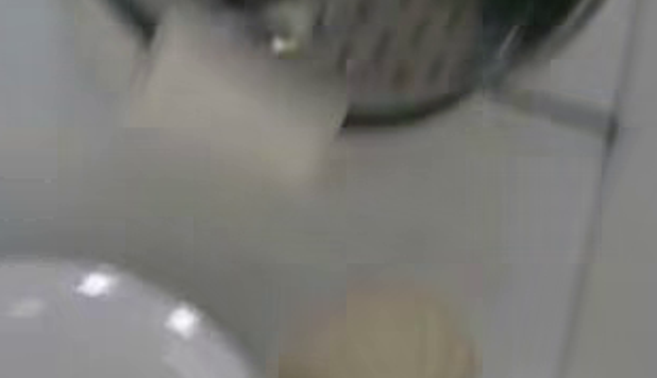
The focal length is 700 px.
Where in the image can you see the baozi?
[375, 366]

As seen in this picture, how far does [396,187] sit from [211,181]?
0.466 ft

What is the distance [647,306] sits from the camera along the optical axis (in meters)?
0.55

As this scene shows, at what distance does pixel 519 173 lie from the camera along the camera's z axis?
1.905 feet

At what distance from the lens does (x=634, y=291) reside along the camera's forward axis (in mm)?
559

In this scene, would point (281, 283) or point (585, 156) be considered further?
point (585, 156)

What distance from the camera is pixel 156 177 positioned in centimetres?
48.0

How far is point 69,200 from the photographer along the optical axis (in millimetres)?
459

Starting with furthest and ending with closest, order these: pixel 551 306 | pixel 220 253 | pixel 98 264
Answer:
1. pixel 551 306
2. pixel 220 253
3. pixel 98 264

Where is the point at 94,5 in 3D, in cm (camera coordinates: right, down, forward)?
(-15.5, -12.1, 48.3)

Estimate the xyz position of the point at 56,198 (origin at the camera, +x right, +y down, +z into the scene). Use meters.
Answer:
(-0.174, 0.007, 0.456)

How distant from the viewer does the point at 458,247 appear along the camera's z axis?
1.809 feet

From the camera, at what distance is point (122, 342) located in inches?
17.47

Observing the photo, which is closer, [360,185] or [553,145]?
[360,185]

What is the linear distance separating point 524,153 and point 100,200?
13.24 inches

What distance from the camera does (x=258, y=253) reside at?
497 millimetres

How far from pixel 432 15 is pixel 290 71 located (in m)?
0.13

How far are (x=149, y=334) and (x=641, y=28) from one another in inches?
19.64
